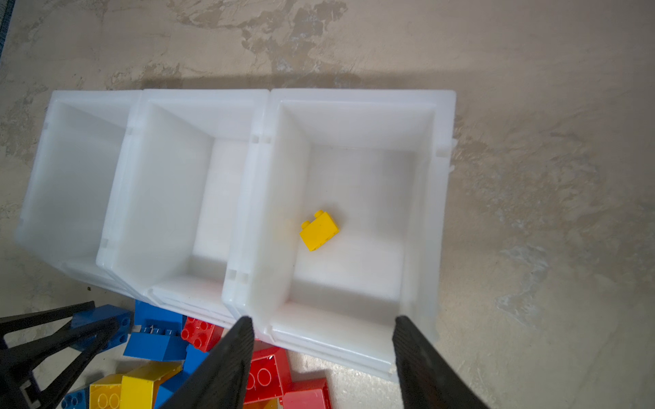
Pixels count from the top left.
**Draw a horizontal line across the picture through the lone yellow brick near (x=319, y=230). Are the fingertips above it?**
No.

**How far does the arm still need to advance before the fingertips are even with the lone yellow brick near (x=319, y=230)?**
About 4.4 inches.

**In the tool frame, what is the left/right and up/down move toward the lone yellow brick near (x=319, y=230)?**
Left by 0.1 inches and down by 1.0 inches.

